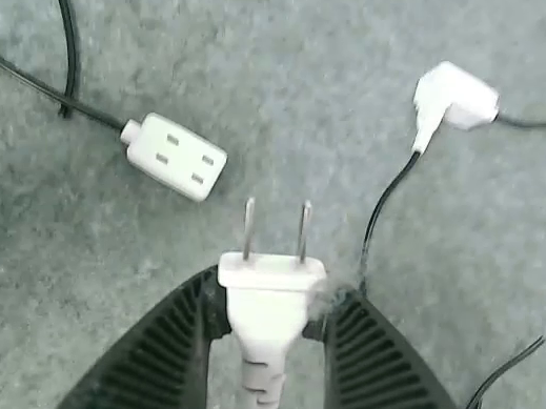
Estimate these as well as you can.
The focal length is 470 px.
Query: What's the camera depth reading for the worktop at (47, 258)?
Result: About 261 mm.
Query: When you look at this photo, can you tell me which of the two, the two-prong plug at (268, 273) or the outlet socket at (174, 158), is positioned farther away from the camera that took it?
Result: The more distant is the outlet socket.
Query: The spot at (46, 49) and the worktop at (47, 258): distance?
Result: It comes to 116 mm.
Query: quick q: the spot at (8, 311) under 400 mm from the cam?
Result: Yes
Query: At what distance from the camera does the spot at (23, 22) appear?
Result: 271 mm.
Query: What's the range from the camera to the spot at (46, 49)?
Result: Its depth is about 273 mm.
Query: What's the distance from my viewpoint to the spot at (487, 191)?
Result: The spot at (487, 191) sits about 341 mm away.
Query: Tell me the depth offset from the spot at (413, 403) to the spot at (234, 308).
Result: Roughly 22 mm.
